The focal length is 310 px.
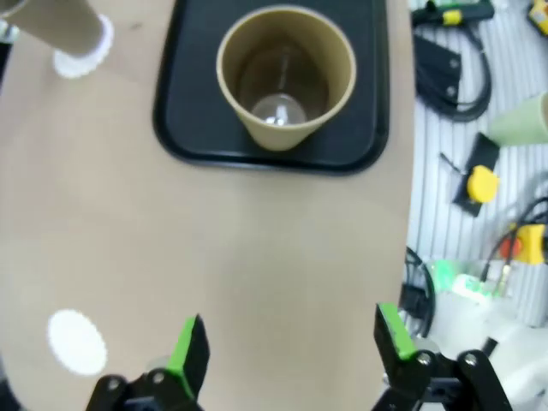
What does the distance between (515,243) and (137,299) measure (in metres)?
0.609

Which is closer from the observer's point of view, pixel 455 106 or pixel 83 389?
pixel 83 389

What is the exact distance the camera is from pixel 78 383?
1.115 feet

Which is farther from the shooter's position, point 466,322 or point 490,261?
point 490,261

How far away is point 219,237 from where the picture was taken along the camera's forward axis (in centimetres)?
33.8

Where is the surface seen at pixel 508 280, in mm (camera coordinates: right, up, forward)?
(410, -122, 426)

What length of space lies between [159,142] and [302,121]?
158 millimetres

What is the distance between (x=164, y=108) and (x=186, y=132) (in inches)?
1.56

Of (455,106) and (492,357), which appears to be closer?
(492,357)

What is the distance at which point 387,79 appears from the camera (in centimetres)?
32.5

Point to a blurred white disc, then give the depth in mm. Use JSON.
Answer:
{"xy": [78, 343], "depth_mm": 337}

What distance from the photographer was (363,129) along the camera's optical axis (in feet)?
1.099

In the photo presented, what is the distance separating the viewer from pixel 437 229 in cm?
49.4

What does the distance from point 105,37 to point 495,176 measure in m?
0.649

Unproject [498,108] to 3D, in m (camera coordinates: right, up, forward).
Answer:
(0.453, 0.206, 0.488)

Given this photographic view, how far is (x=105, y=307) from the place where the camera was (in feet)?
1.105

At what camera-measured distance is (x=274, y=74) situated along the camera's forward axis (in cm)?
29.7

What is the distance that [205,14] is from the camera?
0.323 metres
